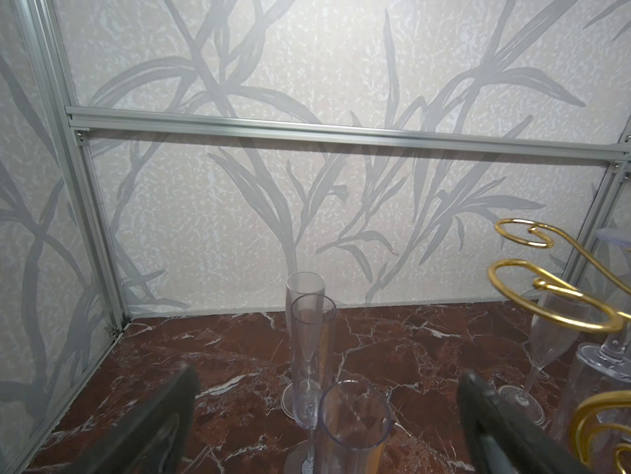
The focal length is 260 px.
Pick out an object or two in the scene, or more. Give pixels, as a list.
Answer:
- standing flute (351,413)

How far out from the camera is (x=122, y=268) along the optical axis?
60.2 cm

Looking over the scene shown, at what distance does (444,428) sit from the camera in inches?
16.00

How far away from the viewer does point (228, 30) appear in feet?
1.551

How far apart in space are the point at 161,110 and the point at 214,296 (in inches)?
15.29

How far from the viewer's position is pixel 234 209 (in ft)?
1.927

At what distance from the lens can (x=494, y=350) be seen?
0.555 meters

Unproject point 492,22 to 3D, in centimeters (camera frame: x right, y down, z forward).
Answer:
(35.4, -39.9, 51.4)

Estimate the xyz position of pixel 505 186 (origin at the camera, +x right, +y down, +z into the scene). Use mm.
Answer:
(478, -119, 646)

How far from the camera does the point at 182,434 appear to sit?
0.291ft

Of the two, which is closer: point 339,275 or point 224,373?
point 224,373

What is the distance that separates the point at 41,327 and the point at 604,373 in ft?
2.436

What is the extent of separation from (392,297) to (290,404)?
0.397 m

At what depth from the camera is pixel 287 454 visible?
0.371 metres

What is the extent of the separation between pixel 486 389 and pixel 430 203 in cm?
61.8

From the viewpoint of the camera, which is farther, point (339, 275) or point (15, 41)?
point (339, 275)

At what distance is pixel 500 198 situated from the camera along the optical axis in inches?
25.88

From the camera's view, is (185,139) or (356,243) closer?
(185,139)
